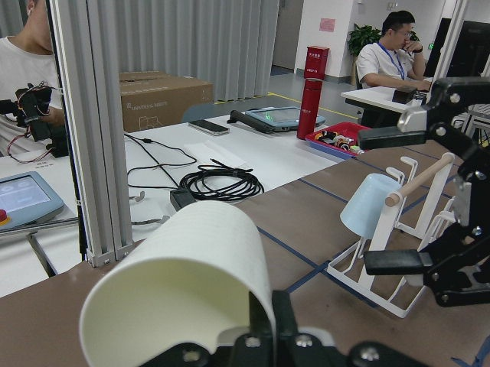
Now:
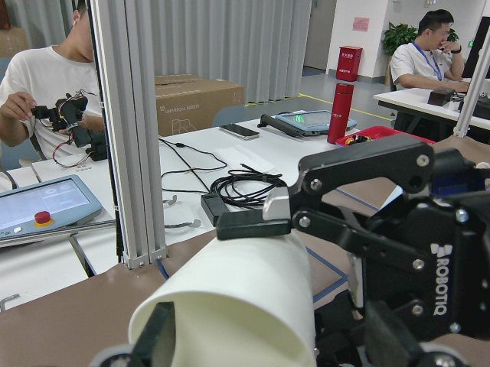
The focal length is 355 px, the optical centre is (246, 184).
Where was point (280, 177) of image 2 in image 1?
[251, 171]
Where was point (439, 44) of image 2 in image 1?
[402, 44]
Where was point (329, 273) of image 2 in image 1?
[301, 265]
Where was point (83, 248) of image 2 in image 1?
[44, 247]
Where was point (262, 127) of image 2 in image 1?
[232, 123]
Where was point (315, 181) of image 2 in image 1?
moved
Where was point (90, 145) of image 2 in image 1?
[51, 141]
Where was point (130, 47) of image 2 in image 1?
[91, 29]
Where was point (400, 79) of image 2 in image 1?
[365, 78]
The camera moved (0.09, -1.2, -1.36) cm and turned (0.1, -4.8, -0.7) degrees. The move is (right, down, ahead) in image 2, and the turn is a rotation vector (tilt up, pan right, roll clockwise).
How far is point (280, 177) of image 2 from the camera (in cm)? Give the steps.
Same point in image 1: (251, 171)
Lens distortion: small
Without the rotation = (251, 171) rotated by (-0.1, 4.8, 0.7) degrees = (281, 172)
Parallax in y = 172 - 177 = -5 px, too small to triangulate
Depth by eye ≈ 106.4 cm
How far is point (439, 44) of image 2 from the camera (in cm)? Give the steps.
Same point in image 1: (402, 44)
Lens distortion: small
Without the rotation = (402, 44) rotated by (-0.1, 4.8, 0.7) degrees = (441, 41)
Parallax in y = 41 - 44 = -3 px, too small to triangulate
Depth by eye ≈ 243.5 cm
